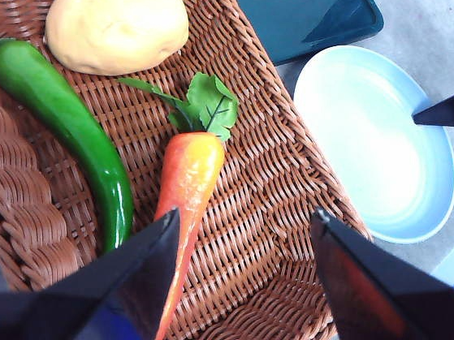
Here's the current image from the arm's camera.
Compute the x-y correction (gripper frame, no approach) needed to point the gripper at the dark teal tray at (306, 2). Tell me briefly. Shift 6.7 centimetres to the right and 7.7 centimetres up.
Compute the x-y correction (gripper frame, no approach) needed to point the gripper at the long green pepper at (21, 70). Tell me briefly. Shift 13.1 centimetres to the left and 3.7 centimetres up.
does the gripper need to shift right to line up with the brown wicker basket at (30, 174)
True or false? false
Robot, how far forward along the tool axis is the brown wicker basket from your fingertips? Tell me briefly. Roughly 7.1 centimetres.
If we only count the gripper's forward direction, how far is the long green pepper from the fingertips? Tell me briefly. Approximately 10.3 centimetres.
